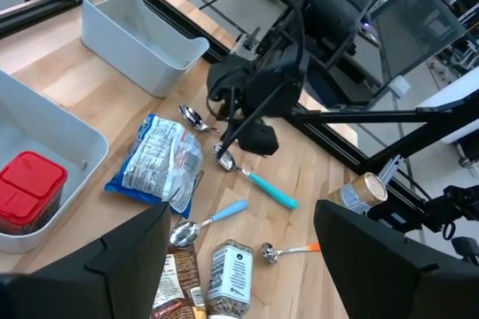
Does shifting the gripper rightward move it away from the red-lidded container at (18, 198)? Return a boolean.
Answer:
true
would the gripper's fingertips end up beyond the red-lidded container at (18, 198) after going 0.18 metres forward? Return a boolean.
Answer:
true
